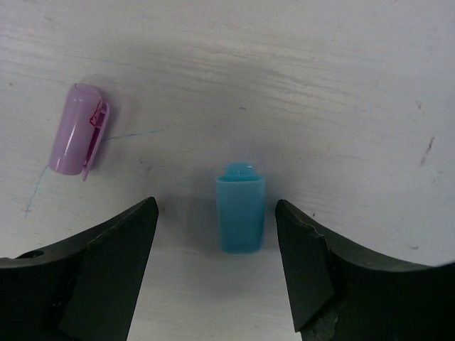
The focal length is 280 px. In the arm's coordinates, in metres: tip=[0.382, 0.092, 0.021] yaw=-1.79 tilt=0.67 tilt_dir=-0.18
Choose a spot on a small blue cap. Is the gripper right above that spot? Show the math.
Small blue cap: at (240, 188)
Where the gripper would land: (215, 205)
Offset right in the picture ≈ 0.012 m
Offset up in the picture ≈ 0.014 m
Picture right, in the arm's axes = (cos(yaw), sin(yaw)) = (cos(-1.79), sin(-1.79)) = (-0.217, -0.976)
Picture up, in the arm's axes = (-sin(yaw), cos(yaw)) = (0.976, -0.217)
Move = offset right * picture right + offset up * picture up = 0.012 * (-0.217, -0.976) + 0.014 * (0.976, -0.217) = (0.011, -0.015) m
New position = tip + move = (0.382, 0.092) + (0.011, -0.015) = (0.393, 0.077) m
Distance to move = sqrt(0.011^2 + (-0.015)^2) = 0.019 m
Lined up (within 0.02 m)? 0.019 < 0.02, so yes
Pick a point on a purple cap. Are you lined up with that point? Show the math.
Purple cap: at (86, 113)
Where the gripper would land: (215, 205)
Offset right in the picture ≈ -0.055 m
Offset up in the picture ≈ 0.048 m
Picture right, in the arm's axes = (cos(yaw), sin(yaw)) = (cos(-1.79), sin(-1.79)) = (-0.217, -0.976)
Picture up, in the arm's axes = (-sin(yaw), cos(yaw)) = (0.976, -0.217)
Move = offset right * picture right + offset up * picture up = -0.055 * (-0.217, -0.976) + 0.048 * (0.976, -0.217) = (0.059, 0.043) m
New position = tip + move = (0.382, 0.092) + (0.059, 0.043) = (0.441, 0.135) m
Distance to move = sqrt(0.059^2 + 0.043^2) = 0.073 m
Lined up (within 0.02 m)? 0.073 >= 0.02, so no
